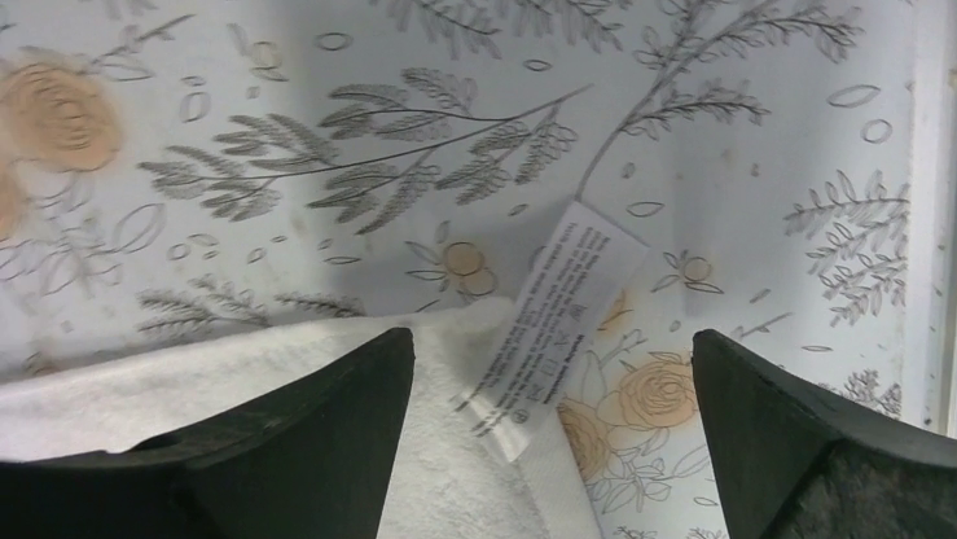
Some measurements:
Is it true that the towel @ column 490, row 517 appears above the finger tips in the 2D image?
No.
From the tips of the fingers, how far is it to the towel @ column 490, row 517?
It measures 0.090m.
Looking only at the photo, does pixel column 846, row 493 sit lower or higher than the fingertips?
In the photo, pixel column 846, row 493 appears lower than the fingertips.
